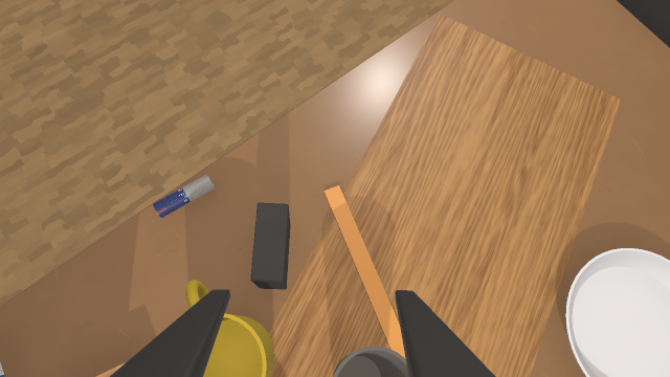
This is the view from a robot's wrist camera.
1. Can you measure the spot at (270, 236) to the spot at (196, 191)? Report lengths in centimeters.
13.4
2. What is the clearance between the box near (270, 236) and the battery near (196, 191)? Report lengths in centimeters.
6.9
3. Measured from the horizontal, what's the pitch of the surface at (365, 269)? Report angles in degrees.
0
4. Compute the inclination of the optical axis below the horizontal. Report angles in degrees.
72
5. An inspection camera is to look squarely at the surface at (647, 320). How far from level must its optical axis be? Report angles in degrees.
90
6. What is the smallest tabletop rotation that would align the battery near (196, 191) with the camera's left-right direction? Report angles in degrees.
33
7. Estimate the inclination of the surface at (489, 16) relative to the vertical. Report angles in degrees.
90
